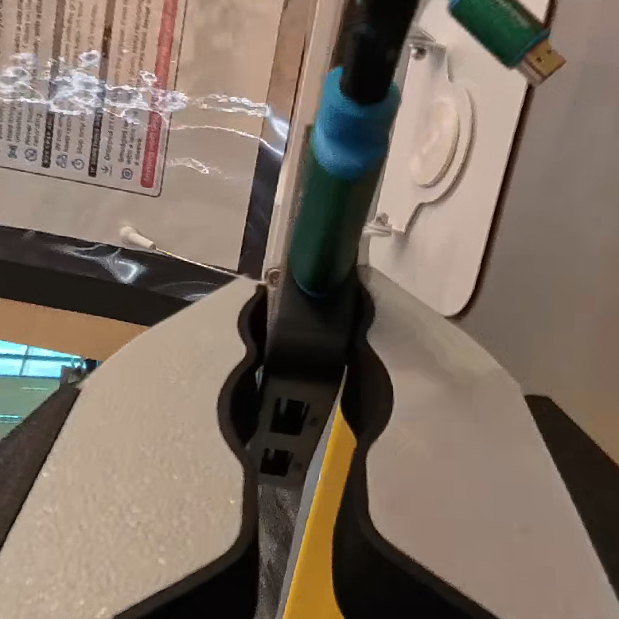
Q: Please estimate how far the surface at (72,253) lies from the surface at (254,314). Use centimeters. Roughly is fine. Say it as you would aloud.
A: Twenty-nine centimetres
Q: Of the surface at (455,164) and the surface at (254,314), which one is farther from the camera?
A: The surface at (455,164)
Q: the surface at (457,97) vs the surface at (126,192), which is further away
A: The surface at (457,97)
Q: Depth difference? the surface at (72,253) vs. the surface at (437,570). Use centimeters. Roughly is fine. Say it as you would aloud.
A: Thirty-one centimetres
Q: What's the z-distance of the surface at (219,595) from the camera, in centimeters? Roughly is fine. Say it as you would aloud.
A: Seven centimetres
